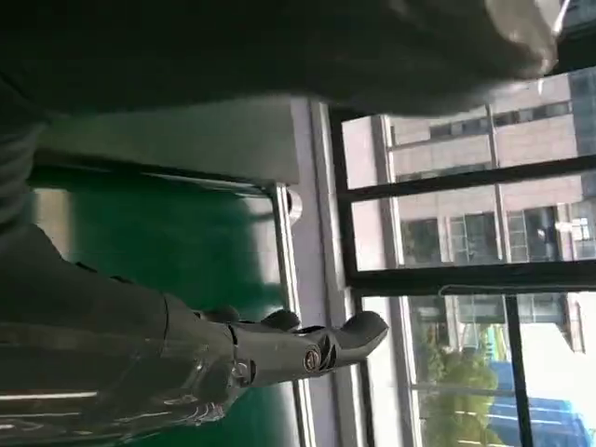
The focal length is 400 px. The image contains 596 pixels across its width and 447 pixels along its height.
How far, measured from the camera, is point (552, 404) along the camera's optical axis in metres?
2.224

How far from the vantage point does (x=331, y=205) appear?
2.355 metres

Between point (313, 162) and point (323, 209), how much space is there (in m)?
0.281

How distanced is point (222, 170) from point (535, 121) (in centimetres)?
217.7

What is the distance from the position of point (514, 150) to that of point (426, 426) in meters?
1.682

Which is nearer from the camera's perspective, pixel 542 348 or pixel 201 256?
pixel 201 256

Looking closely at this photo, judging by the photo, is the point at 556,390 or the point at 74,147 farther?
the point at 556,390

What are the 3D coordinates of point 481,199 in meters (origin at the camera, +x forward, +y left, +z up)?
(2.295, -1.029, 0.133)

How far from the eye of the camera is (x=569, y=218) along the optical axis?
212.6 centimetres

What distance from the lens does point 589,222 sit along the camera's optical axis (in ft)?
6.871

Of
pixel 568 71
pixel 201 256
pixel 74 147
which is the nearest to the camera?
pixel 74 147

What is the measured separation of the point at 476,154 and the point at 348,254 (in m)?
0.925

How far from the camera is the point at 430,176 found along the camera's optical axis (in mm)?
2403

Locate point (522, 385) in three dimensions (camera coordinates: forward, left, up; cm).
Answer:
(220.1, -121.4, -87.6)

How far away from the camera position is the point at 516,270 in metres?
2.166

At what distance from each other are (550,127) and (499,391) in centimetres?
145.8

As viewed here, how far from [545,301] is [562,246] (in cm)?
31.9

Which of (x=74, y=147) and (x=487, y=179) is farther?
(x=487, y=179)

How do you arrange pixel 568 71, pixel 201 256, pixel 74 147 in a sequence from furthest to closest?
1. pixel 568 71
2. pixel 201 256
3. pixel 74 147

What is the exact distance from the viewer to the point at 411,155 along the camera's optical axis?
2445 mm

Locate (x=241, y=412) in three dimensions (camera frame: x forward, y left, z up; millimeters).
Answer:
(598, 85, -283)

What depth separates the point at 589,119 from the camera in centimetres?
207.1

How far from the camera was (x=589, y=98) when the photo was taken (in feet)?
6.785
